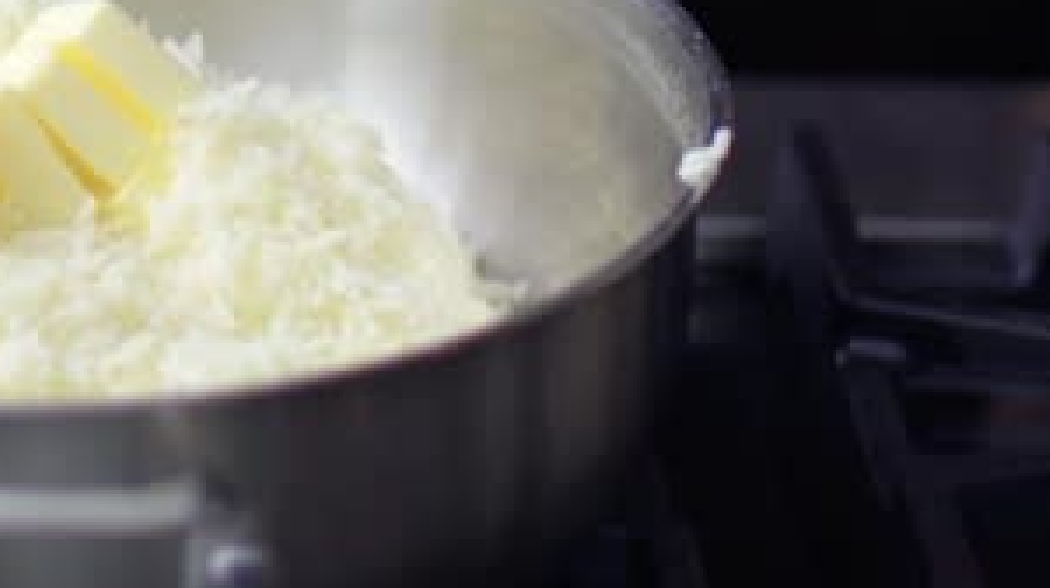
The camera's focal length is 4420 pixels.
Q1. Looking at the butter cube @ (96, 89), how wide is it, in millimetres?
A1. 30

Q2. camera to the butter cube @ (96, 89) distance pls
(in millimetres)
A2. 964

